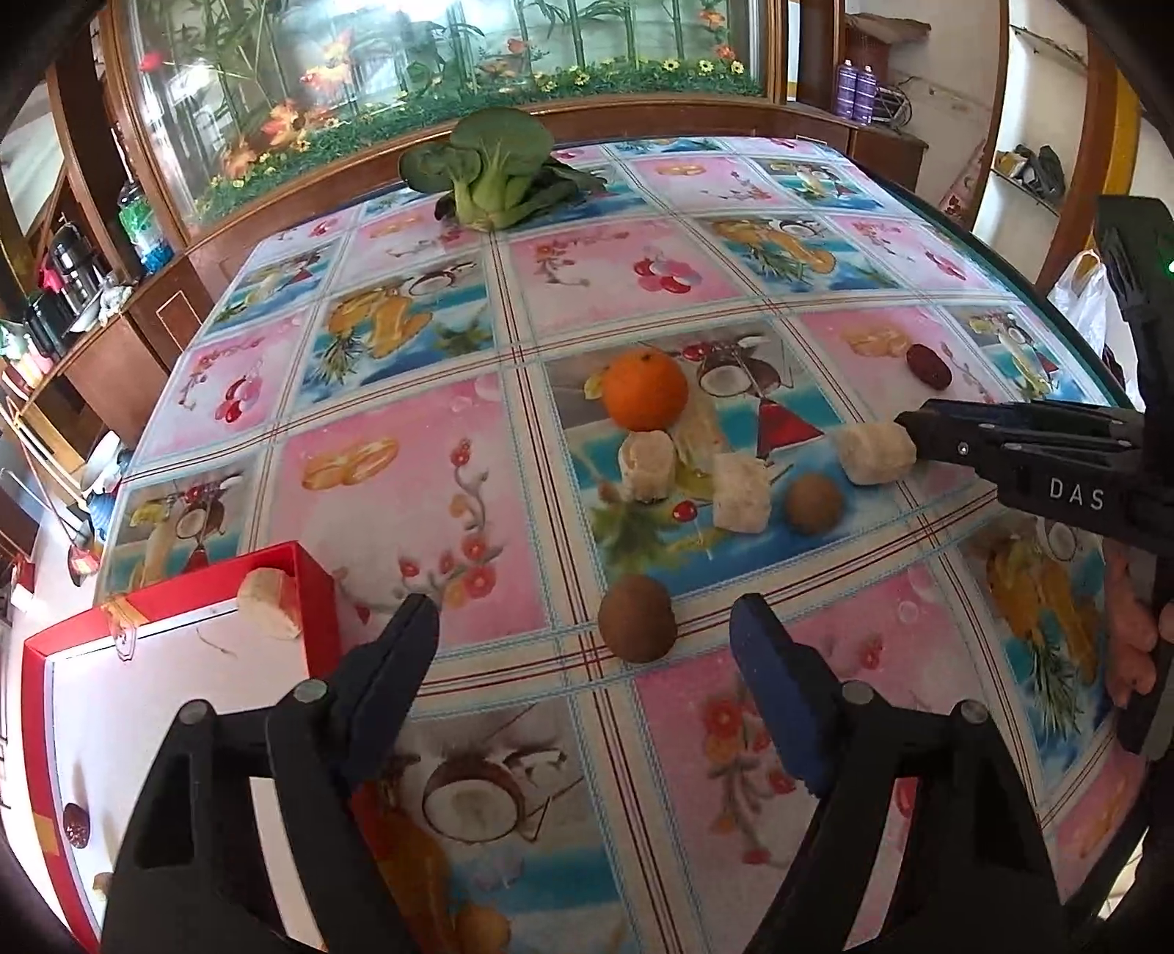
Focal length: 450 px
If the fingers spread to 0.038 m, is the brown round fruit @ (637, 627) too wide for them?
no

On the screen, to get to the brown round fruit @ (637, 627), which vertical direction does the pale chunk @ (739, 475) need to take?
down

